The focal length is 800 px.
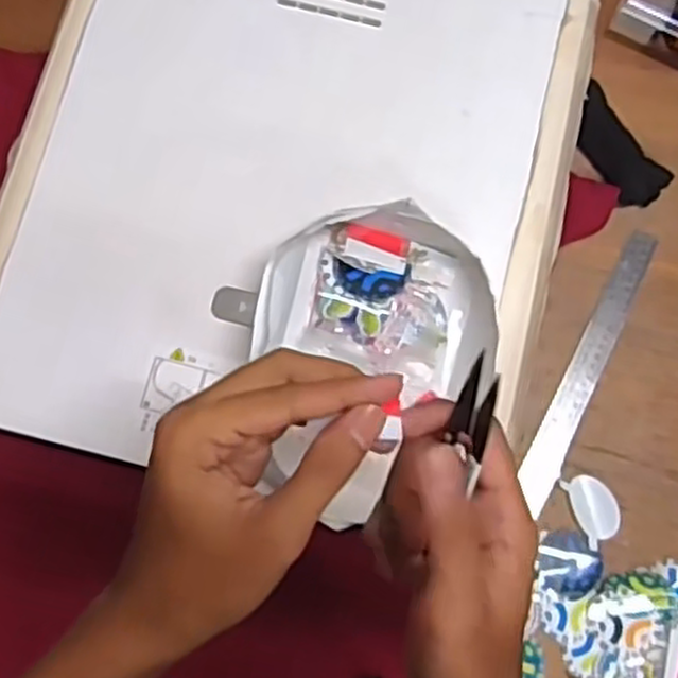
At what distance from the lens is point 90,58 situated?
587 millimetres

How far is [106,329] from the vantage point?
0.563 meters

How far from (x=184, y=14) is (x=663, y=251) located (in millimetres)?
488

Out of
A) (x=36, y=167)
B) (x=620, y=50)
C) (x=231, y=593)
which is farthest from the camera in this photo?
(x=620, y=50)

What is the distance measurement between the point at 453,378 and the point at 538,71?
0.244 m

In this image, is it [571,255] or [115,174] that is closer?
[115,174]

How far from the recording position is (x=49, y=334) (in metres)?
0.562

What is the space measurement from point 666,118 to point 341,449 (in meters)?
0.625

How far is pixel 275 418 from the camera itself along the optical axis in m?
0.332

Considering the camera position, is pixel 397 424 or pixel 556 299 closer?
pixel 397 424

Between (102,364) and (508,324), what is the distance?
287 mm

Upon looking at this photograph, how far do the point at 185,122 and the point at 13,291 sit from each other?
0.176m

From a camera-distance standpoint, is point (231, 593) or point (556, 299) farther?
point (556, 299)

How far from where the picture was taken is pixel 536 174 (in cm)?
59.0

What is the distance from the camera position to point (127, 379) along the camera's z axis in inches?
21.83

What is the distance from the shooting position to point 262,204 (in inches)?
22.84

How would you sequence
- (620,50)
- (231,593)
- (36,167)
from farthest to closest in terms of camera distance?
(620,50)
(36,167)
(231,593)

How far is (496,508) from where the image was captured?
35.0 centimetres

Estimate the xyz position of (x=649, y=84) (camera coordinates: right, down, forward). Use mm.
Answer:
(313, -257, 801)

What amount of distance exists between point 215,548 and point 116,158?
0.354m

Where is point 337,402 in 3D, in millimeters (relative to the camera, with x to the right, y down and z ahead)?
(-1, 26, 336)

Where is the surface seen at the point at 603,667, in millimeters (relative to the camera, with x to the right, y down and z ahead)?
(217, 269, 705)

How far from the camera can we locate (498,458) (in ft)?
1.167
